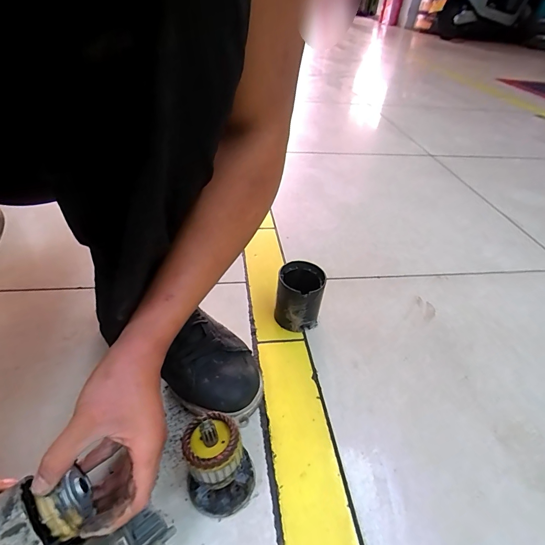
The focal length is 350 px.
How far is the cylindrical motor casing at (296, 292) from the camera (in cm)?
52.9
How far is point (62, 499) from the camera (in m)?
0.273
